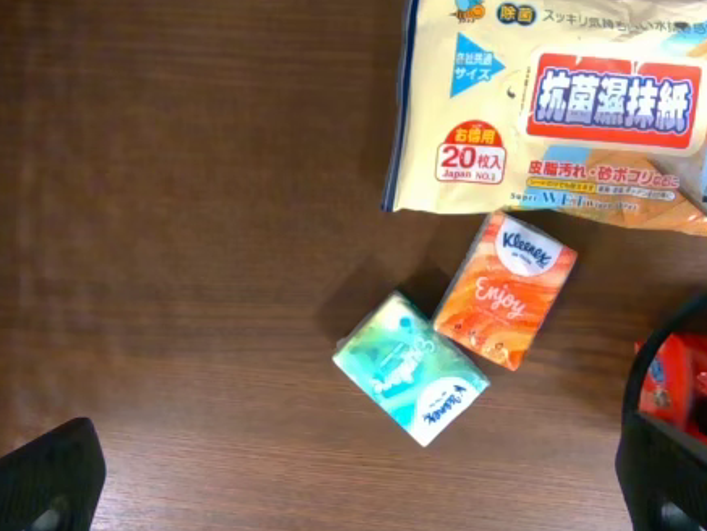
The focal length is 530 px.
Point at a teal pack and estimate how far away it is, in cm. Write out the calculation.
Position in the image: (403, 363)
Opposite edges: (362, 322), (456, 416)
Apparent size = √((456 − 362)² + (416 − 322)²) = 133 px
Actual size ≈ 7.4 cm
Distance = focal length × actual size / apparent size = 530 × 7.4 / 133 = 29.5 cm
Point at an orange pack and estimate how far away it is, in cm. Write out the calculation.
Position in the image: (512, 276)
Opposite edges: (472, 349), (536, 229)
Apparent size = √((536 − 472)² + (349 − 229)²) = 136 px
Actual size ≈ 7.5 cm
Distance = focal length × actual size / apparent size = 530 × 7.5 / 136 = 29.2 cm
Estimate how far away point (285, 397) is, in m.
0.33
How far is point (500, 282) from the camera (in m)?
0.29
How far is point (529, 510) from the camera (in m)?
0.32
